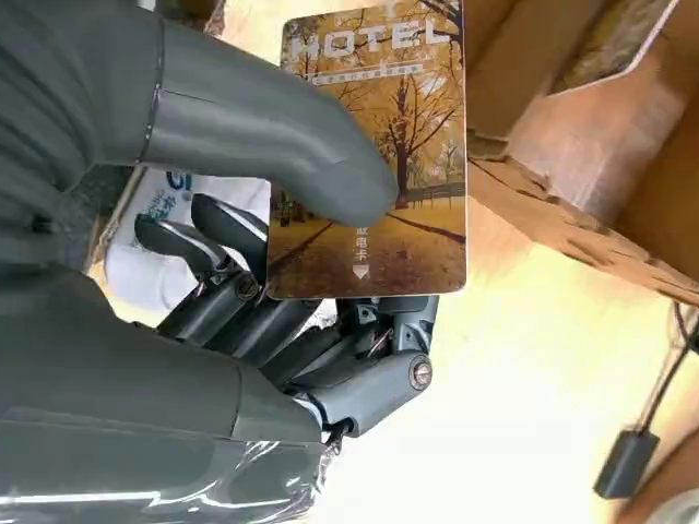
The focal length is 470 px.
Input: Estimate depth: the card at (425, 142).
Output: Roughly 12.1cm.
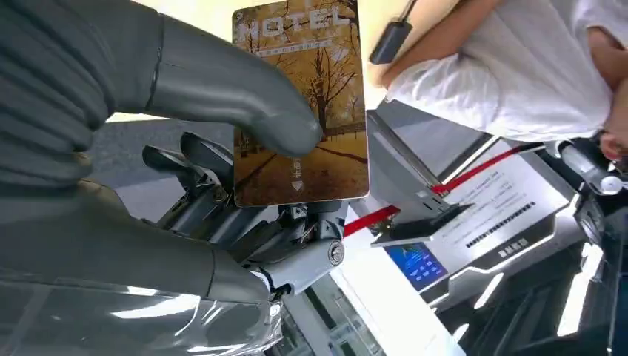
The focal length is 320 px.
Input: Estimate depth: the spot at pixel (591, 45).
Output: Roughly 51.3cm.
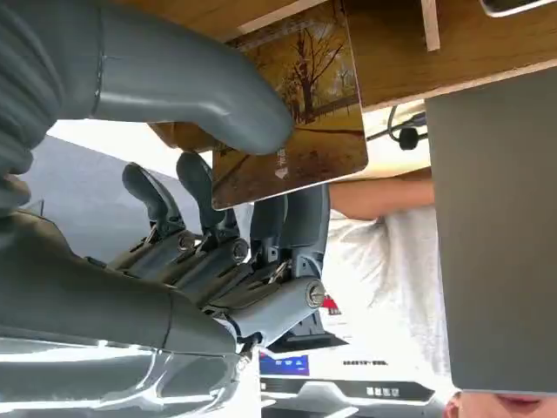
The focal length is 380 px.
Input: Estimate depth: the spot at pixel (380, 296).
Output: Roughly 50.9cm.
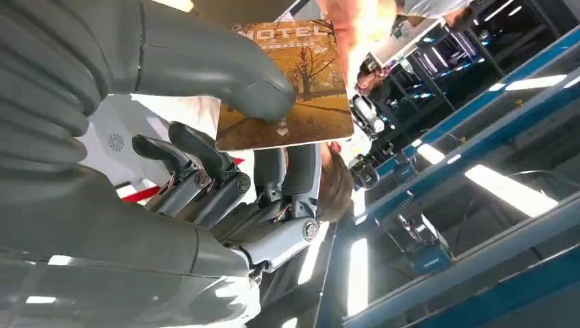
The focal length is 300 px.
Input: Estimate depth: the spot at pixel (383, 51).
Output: Roughly 297.3cm.
